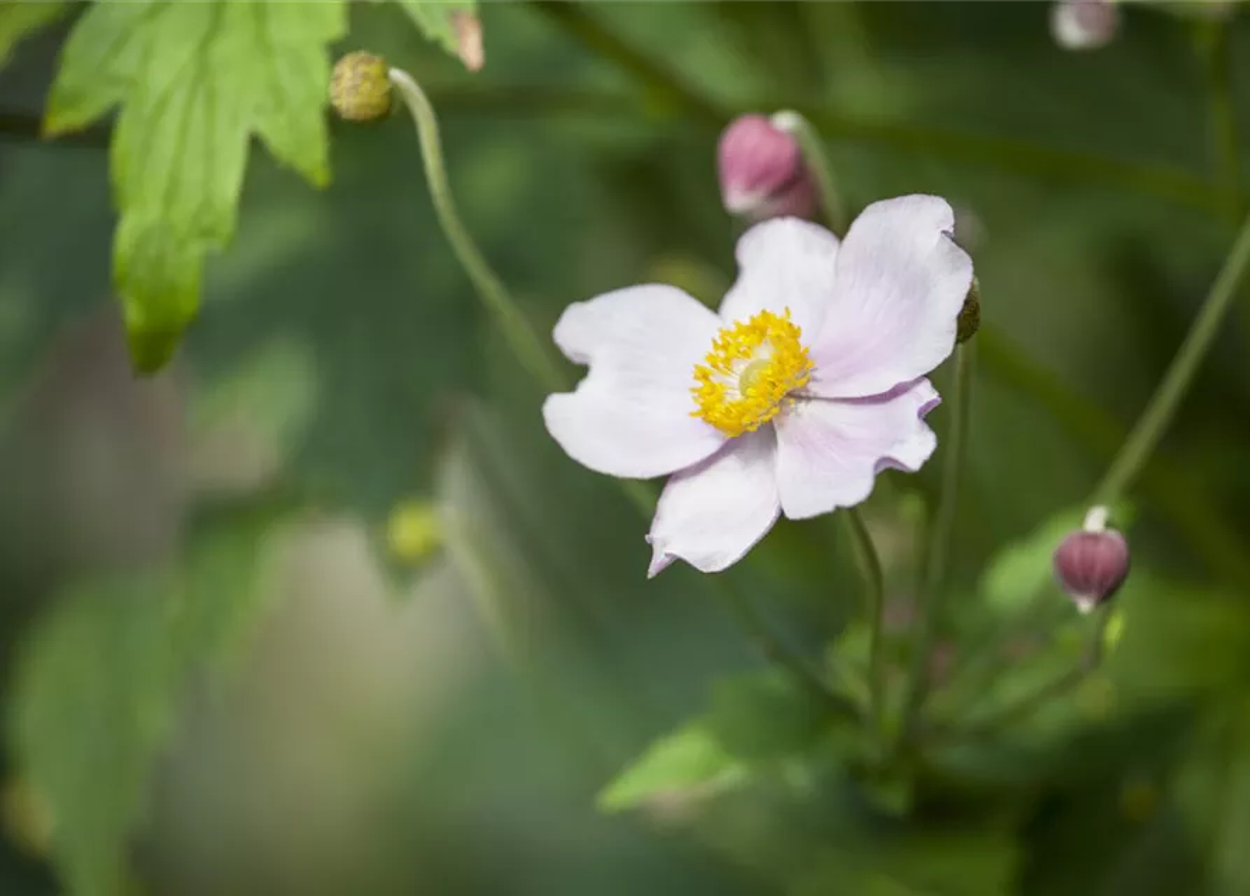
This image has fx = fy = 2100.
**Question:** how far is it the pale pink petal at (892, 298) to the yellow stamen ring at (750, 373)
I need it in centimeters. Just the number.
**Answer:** 2.4

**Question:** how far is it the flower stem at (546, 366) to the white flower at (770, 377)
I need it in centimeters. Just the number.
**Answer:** 3.6

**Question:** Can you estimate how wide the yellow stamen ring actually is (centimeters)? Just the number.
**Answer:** 1.8

